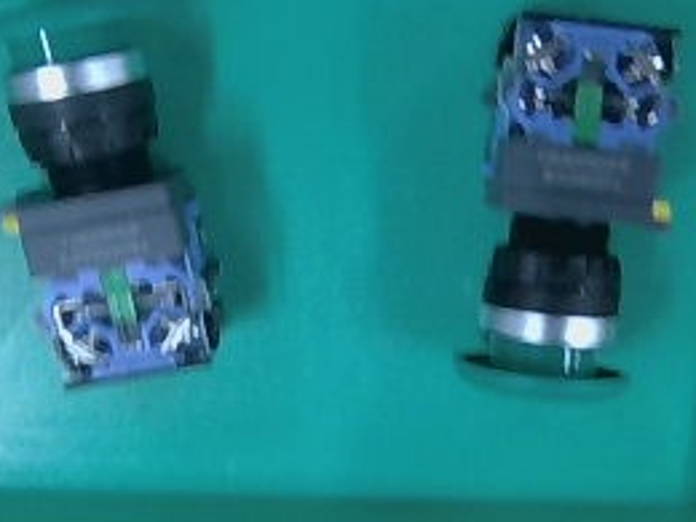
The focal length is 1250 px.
- What's the range from the camera to pixel 544,333? I need it in centimetres. Digits only.
= 25.5
- How far is pixel 175,25 from where the picture was taken? I need it in centimetres. Digits only.
= 27.7
- From this vantage point, how far off is pixel 68,132? I need it in centimetres. Digits only.
= 25.1
- Report the point-to-point distance between pixel 681,443 and pixel 544,333. I need it in centimetres. Digits only.
= 6.0
- What's the depth of pixel 392,30 in this frame? I need it in centimetres. Digits only.
= 27.7
- Pixel 410,95 is how far from the camera? I need it in centimetres. Digits only.
= 28.0
